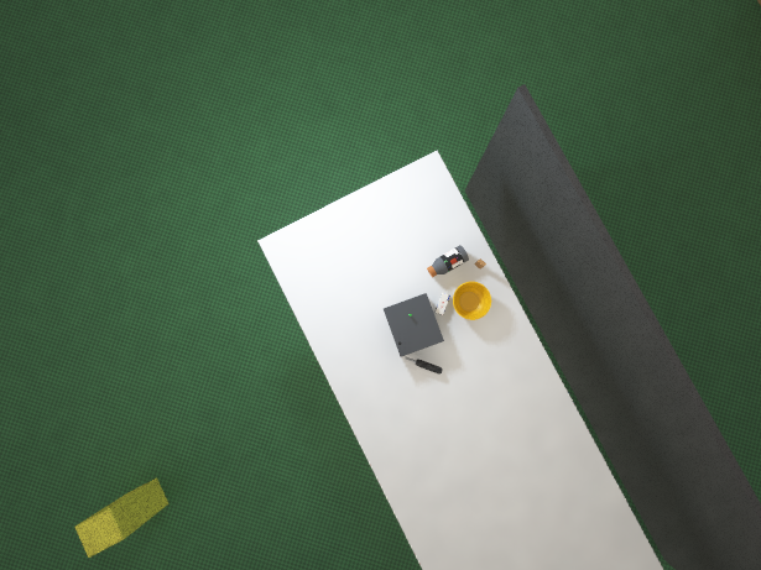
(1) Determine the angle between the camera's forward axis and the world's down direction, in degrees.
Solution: 6 degrees
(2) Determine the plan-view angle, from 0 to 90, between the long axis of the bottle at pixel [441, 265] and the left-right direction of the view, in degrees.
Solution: 30 degrees
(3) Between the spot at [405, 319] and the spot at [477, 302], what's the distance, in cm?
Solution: 21 cm
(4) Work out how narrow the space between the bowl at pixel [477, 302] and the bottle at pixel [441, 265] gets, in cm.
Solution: 5 cm
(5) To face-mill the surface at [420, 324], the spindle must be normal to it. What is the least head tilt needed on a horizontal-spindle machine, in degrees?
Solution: 90 degrees
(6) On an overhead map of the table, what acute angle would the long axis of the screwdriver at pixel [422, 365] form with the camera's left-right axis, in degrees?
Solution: 21 degrees
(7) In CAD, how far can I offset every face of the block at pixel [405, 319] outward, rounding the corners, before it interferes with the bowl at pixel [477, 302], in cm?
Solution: 5 cm
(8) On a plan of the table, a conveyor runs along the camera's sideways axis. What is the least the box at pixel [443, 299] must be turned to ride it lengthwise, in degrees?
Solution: 69 degrees
